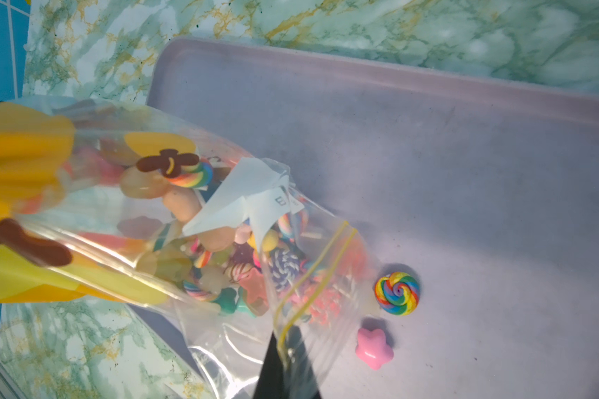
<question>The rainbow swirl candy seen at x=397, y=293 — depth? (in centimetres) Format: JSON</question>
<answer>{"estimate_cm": 15.0}</answer>
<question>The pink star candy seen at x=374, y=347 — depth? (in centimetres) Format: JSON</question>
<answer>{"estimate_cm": 15.3}</answer>
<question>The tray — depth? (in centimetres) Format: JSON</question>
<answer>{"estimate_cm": 14.8}</answer>
